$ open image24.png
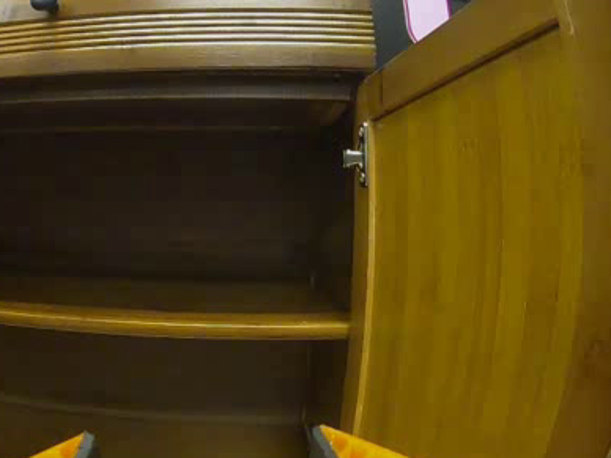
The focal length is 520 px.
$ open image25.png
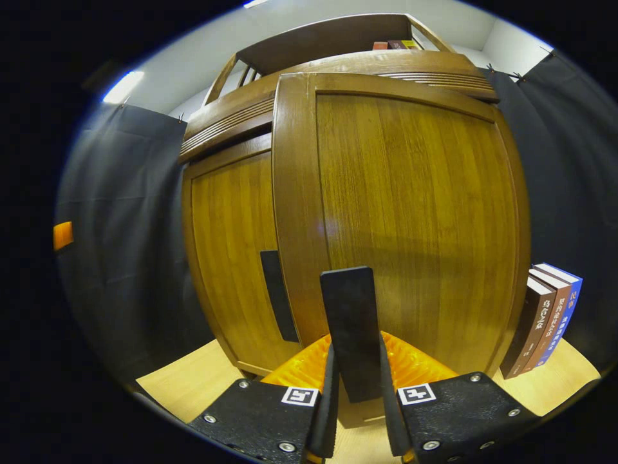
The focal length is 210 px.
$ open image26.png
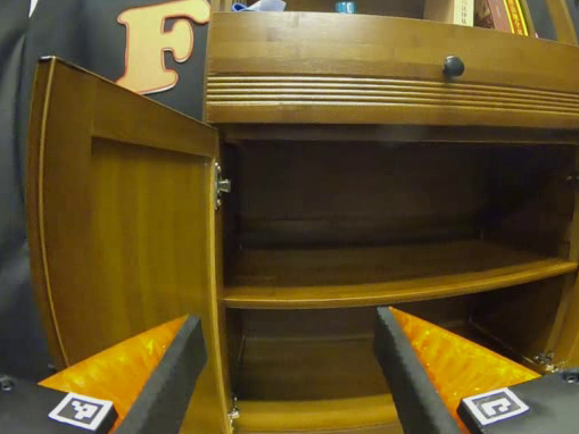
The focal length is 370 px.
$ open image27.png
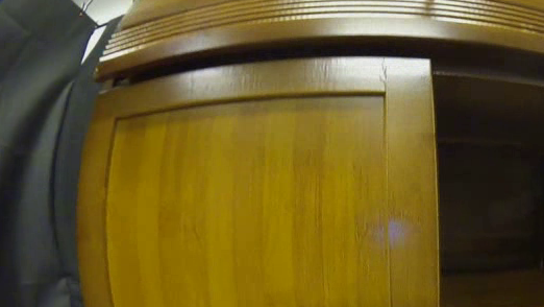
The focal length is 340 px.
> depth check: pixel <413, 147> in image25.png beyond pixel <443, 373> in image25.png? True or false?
True
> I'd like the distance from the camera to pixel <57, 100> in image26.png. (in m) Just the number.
0.120
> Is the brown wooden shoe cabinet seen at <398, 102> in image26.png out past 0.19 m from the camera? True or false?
True
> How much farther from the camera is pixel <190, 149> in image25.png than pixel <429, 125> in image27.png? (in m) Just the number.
0.129
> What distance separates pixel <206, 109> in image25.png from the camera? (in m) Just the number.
0.330
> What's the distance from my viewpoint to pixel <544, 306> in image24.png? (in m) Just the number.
0.203
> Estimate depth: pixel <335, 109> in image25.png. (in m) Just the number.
0.148
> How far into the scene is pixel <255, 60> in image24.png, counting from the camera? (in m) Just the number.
0.396
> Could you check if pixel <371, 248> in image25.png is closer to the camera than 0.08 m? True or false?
False
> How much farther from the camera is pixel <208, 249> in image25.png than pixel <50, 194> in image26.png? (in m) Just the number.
0.219
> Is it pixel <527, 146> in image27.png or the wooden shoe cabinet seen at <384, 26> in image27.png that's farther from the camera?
pixel <527, 146> in image27.png
